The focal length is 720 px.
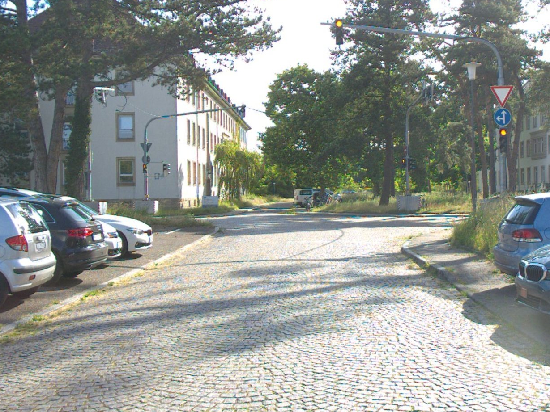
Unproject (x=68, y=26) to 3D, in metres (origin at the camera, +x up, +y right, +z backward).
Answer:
(7.23, -8.70, -30.92)

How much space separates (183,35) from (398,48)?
24592 millimetres

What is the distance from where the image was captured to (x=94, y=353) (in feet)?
24.2

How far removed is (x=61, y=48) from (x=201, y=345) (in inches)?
1021

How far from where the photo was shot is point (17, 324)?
9.50 meters

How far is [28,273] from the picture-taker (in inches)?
396

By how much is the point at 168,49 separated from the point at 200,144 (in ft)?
140

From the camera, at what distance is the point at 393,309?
9554mm

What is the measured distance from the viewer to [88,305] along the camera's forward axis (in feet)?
37.1

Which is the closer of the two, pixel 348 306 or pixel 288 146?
pixel 348 306

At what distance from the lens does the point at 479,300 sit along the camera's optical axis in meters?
10.4

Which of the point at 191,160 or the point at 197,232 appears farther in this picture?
the point at 191,160

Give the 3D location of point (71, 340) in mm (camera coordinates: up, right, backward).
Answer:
(-1422, -2242, -8204)

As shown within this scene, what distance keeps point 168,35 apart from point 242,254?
11636 millimetres

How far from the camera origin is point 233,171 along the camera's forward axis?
257ft

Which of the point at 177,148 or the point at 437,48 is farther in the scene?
the point at 177,148

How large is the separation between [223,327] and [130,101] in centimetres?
5274

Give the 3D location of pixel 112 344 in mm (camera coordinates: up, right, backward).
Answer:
(-1394, -1712, -7814)

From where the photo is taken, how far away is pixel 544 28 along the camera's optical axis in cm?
2756

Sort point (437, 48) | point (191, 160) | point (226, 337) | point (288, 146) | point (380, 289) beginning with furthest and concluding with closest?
point (288, 146), point (191, 160), point (437, 48), point (380, 289), point (226, 337)

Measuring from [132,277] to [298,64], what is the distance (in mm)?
55670

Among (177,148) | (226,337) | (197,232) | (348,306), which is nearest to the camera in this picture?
(226,337)

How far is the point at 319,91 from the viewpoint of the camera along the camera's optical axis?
67.2 meters
